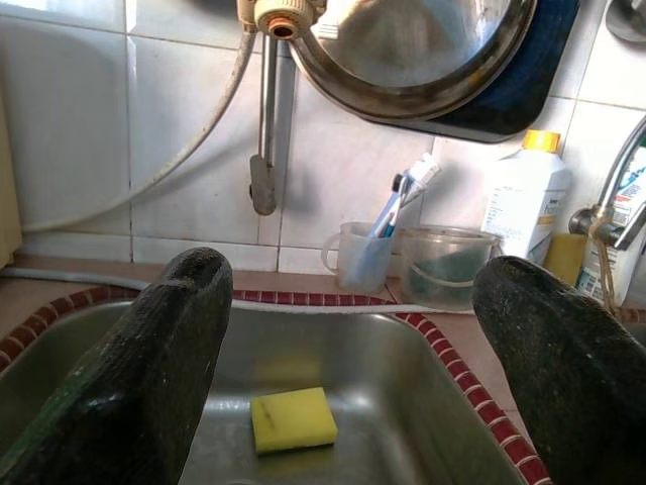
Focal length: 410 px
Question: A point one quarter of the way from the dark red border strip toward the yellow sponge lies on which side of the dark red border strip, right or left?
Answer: Left

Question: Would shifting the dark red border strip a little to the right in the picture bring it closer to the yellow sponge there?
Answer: No

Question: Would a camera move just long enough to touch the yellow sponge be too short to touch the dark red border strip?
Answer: No

